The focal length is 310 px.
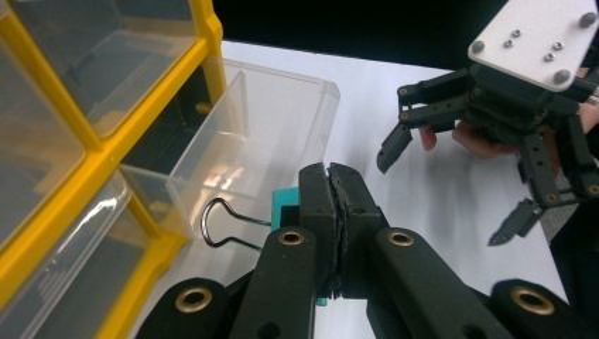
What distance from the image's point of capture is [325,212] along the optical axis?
3.17 inches

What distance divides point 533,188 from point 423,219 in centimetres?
9.2

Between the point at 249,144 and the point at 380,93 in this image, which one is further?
the point at 380,93

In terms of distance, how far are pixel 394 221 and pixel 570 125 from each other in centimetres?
14.1

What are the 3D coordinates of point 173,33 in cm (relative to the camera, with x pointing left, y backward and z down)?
(8.0, -19.4, -8.7)

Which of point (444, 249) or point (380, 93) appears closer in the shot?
point (444, 249)

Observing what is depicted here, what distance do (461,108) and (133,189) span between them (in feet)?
0.763

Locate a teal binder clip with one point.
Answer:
(279, 199)

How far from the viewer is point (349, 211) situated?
0.081 metres

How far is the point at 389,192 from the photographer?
0.963 ft

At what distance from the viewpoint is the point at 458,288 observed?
0.056 meters

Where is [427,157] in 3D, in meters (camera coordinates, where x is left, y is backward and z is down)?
(-0.135, -0.323, -0.013)

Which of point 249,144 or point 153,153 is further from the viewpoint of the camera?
point 249,144

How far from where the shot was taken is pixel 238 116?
0.835 feet

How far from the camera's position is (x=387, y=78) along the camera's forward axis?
0.403 m

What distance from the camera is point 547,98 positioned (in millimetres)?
192

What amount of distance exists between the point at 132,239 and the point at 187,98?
13.0 centimetres

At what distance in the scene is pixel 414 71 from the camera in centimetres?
41.5
